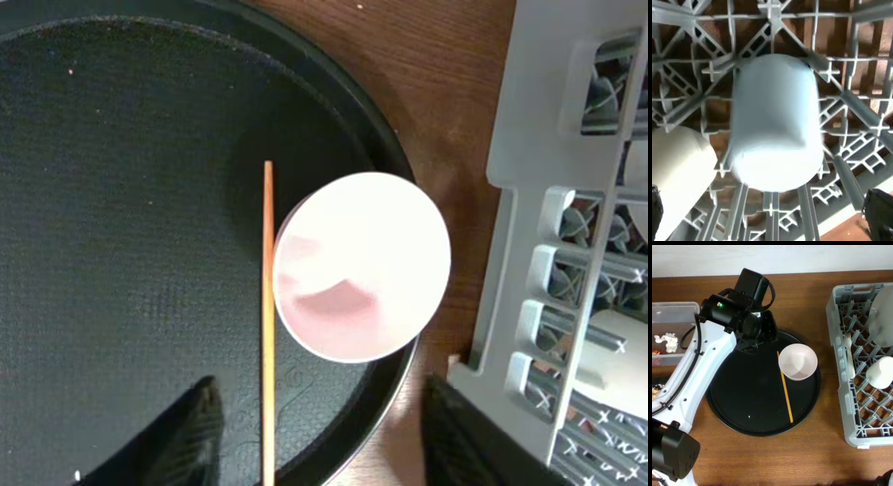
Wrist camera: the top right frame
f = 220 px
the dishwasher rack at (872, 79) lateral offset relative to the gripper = 11.1cm right
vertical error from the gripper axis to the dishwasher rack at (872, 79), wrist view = 1.7cm up
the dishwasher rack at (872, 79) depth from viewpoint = 22.1cm
